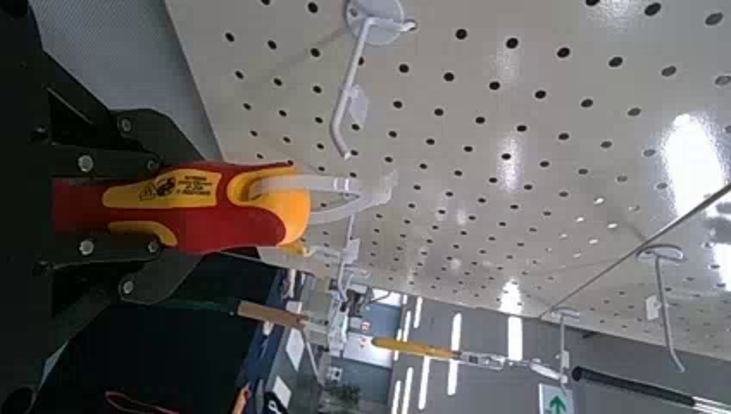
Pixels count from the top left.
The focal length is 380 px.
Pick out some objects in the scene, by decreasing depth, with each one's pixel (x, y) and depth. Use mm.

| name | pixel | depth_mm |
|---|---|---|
| white metal hook | [659, 254] | 337 |
| white pegboard | [531, 145] | 265 |
| white metal hook | [347, 87] | 179 |

